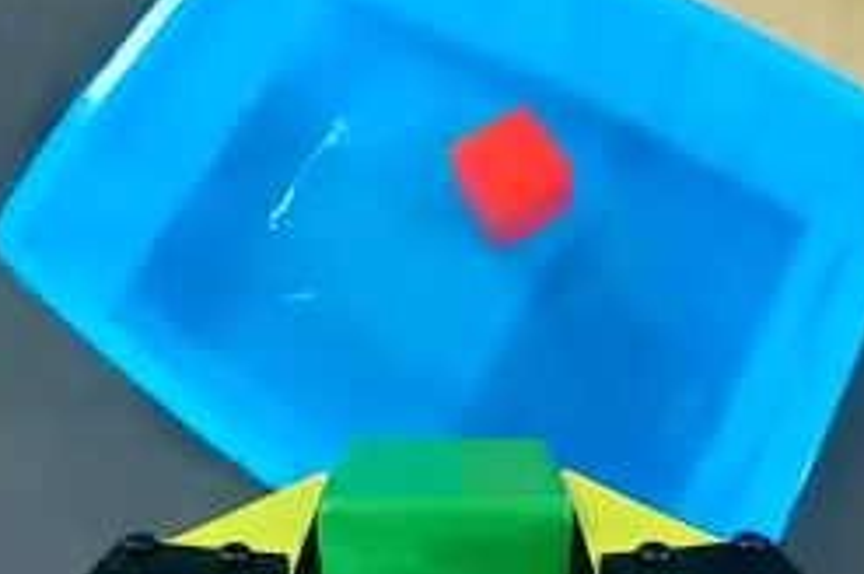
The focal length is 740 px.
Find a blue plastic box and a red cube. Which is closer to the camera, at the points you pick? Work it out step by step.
Blue plastic box: at (243, 218), depth ≈ 25.9 cm
Red cube: at (512, 176), depth ≈ 22.4 cm
Compare the depths: 22.4 < 25.9
Closer: red cube
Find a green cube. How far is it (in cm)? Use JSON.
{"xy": [442, 537], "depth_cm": 9.2}
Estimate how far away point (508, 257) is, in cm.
24.7
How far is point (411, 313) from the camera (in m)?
0.243
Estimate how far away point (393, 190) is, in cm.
25.9
